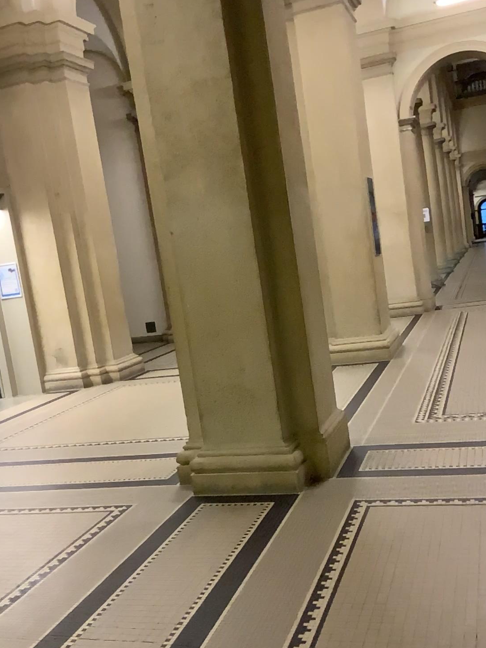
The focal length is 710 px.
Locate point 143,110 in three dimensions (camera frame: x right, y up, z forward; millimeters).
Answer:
(-597, 1285, 4278)

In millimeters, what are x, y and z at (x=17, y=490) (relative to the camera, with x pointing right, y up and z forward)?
(-1577, -1164, 4956)

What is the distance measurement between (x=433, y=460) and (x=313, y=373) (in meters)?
0.89

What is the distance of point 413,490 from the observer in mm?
3833

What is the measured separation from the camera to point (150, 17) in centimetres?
413

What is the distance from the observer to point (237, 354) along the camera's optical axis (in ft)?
14.0

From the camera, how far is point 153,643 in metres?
2.69

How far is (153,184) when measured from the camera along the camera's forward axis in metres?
4.32

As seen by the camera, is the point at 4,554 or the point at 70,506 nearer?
the point at 4,554

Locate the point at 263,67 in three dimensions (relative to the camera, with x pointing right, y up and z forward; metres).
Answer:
(0.12, 1.51, 4.16)

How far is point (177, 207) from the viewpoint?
426cm

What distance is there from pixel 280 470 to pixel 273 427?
260mm

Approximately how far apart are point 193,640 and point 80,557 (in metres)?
1.14

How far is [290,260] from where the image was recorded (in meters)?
4.30

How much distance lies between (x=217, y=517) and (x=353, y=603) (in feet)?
4.21

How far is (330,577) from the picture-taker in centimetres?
299

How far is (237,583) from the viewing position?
3.07 m

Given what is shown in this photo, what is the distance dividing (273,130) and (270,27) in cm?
64

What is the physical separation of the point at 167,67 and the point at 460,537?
3006mm

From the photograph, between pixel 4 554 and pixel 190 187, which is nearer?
pixel 4 554
